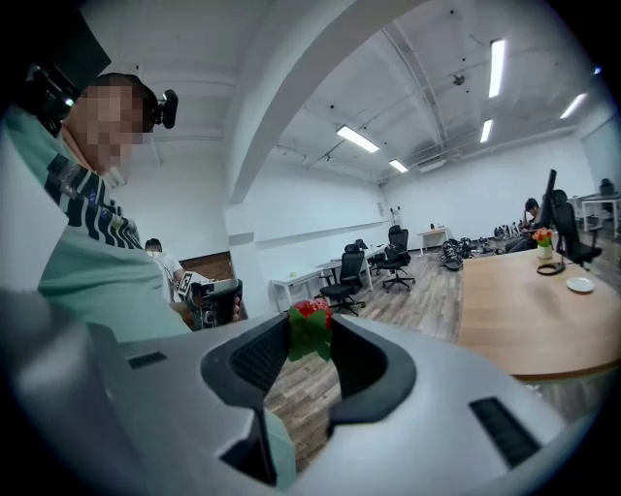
* **the spot at pixel column 360, row 174 camera distance (meters):** 4.5
* **depth at the spot at pixel column 379, row 192 (meters):** 5.6
* **depth reading for the spot at pixel column 417, row 168 (meters):** 4.1
* **3D dist the spot at pixel column 379, row 192 to the spot at pixel column 407, row 145 (meters):** 2.3
* **more distant: the spot at pixel column 407, row 145 or the spot at pixel column 324, row 273:** spot at pixel column 407, row 145
